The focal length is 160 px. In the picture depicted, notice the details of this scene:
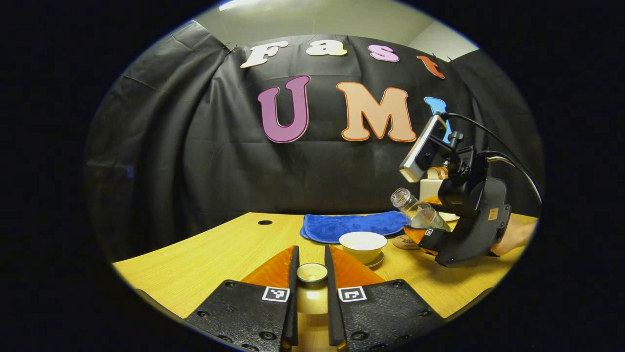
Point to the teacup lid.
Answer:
(312, 273)

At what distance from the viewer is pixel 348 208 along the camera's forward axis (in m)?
0.648

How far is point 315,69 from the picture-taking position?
1.919 feet

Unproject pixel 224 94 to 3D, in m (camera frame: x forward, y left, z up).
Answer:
(0.618, 0.465, 0.510)

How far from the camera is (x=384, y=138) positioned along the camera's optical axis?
1.853 feet

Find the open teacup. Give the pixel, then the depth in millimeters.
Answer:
[362, 246], 232 millimeters

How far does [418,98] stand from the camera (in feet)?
1.728

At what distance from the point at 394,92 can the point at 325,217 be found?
0.679 meters

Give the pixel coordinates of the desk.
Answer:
(205, 249)

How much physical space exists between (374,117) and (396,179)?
1.007 feet

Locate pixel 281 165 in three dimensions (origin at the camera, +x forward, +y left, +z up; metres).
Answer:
(0.665, 0.130, 0.070)

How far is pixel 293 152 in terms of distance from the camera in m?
0.640

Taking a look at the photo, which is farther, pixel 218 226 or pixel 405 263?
pixel 218 226

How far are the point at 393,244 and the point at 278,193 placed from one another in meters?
0.519

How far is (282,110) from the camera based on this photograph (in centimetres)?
59.9

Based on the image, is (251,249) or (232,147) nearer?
(251,249)

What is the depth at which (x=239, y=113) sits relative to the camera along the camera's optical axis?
649 millimetres

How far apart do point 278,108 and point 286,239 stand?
0.581 m

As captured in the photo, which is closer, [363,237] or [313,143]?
[363,237]

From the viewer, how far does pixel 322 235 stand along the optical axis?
37.3 centimetres
